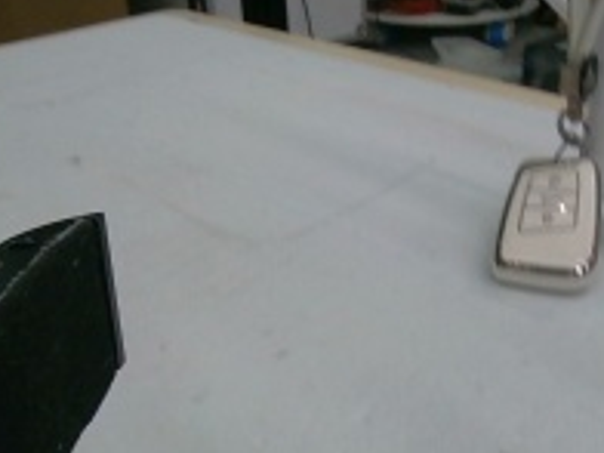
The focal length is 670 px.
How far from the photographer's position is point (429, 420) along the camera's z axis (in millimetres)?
210

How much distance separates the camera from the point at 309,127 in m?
0.43

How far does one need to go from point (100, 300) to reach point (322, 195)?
0.849 ft

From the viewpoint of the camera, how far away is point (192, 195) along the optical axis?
0.36m

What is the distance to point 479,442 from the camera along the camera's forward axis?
0.20 meters

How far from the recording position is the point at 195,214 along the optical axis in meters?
0.34

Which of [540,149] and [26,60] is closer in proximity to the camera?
[540,149]

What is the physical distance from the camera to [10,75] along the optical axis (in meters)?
0.57

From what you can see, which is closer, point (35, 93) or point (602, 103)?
point (602, 103)

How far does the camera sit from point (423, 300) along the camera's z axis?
10.41 inches

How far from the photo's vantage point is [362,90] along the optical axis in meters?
0.49

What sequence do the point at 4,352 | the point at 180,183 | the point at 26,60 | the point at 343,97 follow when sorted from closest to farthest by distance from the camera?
the point at 4,352
the point at 180,183
the point at 343,97
the point at 26,60

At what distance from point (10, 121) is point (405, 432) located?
37.7 centimetres

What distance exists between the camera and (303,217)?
329 millimetres

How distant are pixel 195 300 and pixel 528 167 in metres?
0.17

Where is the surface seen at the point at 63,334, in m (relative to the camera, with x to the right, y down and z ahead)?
(-0.028, 0.013, 0.082)

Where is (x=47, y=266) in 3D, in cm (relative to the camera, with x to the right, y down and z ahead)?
(-2.9, 0.5, 7.9)

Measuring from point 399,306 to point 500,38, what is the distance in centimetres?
288.1

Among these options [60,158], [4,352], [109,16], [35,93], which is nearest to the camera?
[4,352]

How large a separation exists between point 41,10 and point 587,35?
1947mm

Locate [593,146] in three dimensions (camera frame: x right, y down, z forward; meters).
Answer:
(0.132, -0.036, 0.291)

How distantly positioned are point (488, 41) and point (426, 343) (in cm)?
289.5
